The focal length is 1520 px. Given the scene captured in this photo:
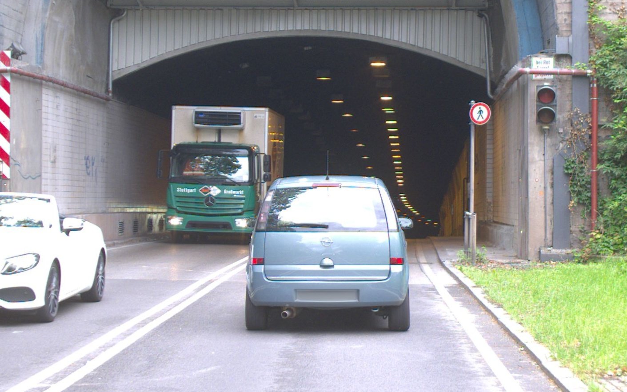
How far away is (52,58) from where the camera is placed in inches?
1277

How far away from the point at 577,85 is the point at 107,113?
44.2 feet

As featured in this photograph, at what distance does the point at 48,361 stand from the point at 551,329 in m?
4.79

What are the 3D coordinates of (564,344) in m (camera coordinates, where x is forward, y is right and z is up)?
(13.46, 2.22, -1.30)

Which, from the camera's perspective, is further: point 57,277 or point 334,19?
point 334,19

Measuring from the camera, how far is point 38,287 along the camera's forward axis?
53.7 feet

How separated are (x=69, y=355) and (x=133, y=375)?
149 centimetres

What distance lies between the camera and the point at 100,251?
59.6ft

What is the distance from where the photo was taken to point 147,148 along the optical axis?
1690 inches

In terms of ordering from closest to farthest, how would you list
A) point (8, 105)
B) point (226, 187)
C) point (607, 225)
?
1. point (607, 225)
2. point (8, 105)
3. point (226, 187)

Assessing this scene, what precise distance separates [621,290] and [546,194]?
9.16m

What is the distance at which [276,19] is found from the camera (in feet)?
127

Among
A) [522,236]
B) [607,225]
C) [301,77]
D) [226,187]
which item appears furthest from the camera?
[301,77]

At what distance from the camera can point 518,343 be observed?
48.1 feet

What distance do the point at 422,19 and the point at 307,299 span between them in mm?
24826

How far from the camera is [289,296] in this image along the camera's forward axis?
14.6m

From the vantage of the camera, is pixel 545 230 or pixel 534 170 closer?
pixel 545 230

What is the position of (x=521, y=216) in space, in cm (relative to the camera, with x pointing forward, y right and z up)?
(3501, 478, -46)

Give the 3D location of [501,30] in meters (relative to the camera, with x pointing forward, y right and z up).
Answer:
(37.92, 4.66, 4.10)

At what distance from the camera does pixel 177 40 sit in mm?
38774

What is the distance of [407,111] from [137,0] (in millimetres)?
23947

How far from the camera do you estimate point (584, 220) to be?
28410 millimetres

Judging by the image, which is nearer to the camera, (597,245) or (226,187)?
(597,245)
